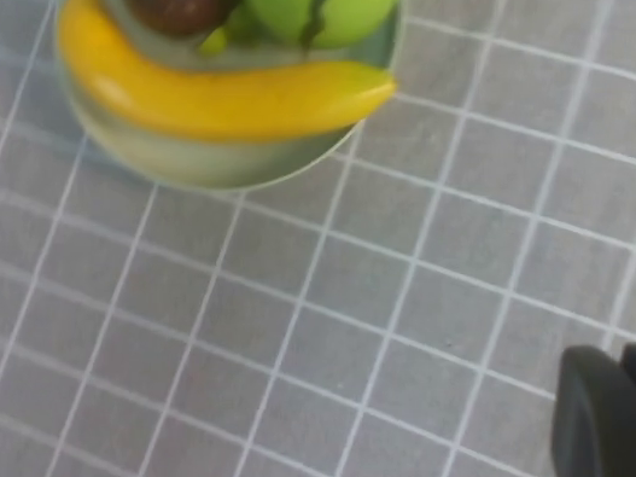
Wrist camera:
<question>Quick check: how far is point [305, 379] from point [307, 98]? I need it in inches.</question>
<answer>Roughly 5 in.</answer>
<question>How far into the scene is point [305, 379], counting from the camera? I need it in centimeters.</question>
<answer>Roughly 35 cm.</answer>
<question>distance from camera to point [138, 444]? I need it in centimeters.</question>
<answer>Roughly 36 cm.</answer>
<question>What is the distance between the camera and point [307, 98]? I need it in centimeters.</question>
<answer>Roughly 33 cm.</answer>
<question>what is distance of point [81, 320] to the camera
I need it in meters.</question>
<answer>Roughly 0.37 m.</answer>
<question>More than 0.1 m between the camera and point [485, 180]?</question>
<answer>Yes.</answer>
